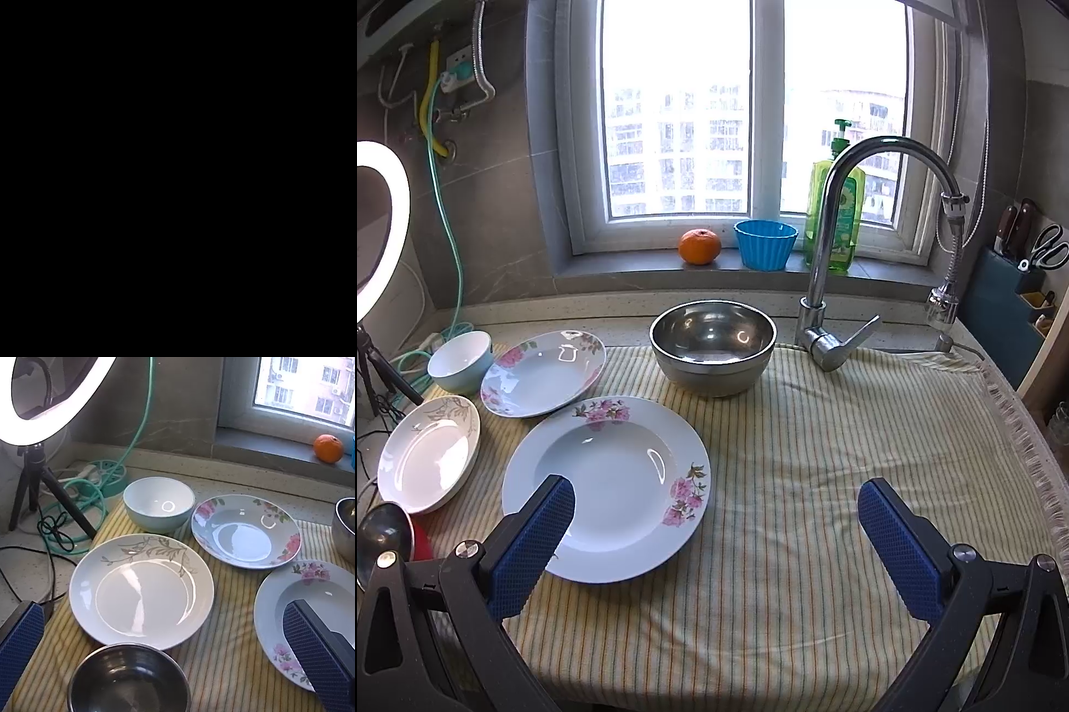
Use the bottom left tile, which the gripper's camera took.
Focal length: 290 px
Q: Ranking the striped cloth located at [230, 711] and the spot at [320, 675] by distance from the camera, which comes out farther? Tell me briefly.
A: I'd go with the striped cloth located at [230, 711].
Q: Camera distance of the leaf-patterned plate located at [141, 592]? Tell me briefly.
A: Roughly 0.371m.
Q: Please give distance of the spot at [310, 657] from the leaf-patterned plate located at [141, 592]. Tell me briefly.
A: Somewhere around 0.301m.
Q: Please tell me the depth of the small steel bowl located at [129, 697] as seen from the camera. Tell me briefly.
A: Approximately 0.251m.
